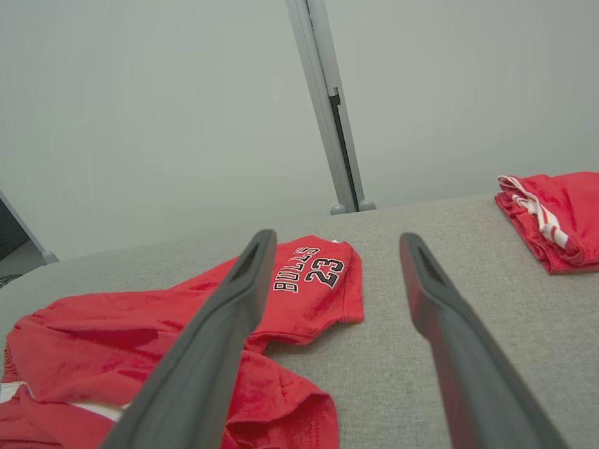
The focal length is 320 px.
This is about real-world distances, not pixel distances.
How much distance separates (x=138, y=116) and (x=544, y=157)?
0.896 m

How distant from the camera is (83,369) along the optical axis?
248mm

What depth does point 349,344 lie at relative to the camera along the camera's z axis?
0.241 metres

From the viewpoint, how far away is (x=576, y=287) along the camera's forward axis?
21.9 centimetres

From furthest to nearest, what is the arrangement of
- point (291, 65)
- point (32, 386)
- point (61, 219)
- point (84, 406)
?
1. point (61, 219)
2. point (291, 65)
3. point (32, 386)
4. point (84, 406)

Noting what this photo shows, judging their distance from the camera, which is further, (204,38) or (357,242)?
(204,38)

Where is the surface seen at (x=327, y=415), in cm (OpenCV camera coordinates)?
(1.7, 11.6, 19.1)

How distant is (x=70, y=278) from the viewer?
0.532 meters

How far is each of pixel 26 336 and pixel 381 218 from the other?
369 millimetres

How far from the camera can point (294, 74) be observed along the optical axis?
637 millimetres

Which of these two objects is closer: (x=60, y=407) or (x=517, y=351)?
(x=517, y=351)

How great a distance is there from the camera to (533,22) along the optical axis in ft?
1.595

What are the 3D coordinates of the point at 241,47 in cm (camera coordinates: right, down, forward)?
(-11.3, -35.0, 63.7)

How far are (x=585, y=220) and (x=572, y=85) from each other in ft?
1.449

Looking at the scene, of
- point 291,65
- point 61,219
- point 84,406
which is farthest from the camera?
point 61,219

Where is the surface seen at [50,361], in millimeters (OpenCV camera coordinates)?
(-183, 101, 251)

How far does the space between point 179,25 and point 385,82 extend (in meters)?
0.419

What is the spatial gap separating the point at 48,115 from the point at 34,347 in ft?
2.587

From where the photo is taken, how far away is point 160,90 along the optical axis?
725 mm

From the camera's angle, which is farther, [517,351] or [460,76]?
[460,76]

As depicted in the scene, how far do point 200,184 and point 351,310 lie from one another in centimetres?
65.4

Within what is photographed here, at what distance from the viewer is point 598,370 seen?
16.7 cm

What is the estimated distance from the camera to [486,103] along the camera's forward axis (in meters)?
0.569
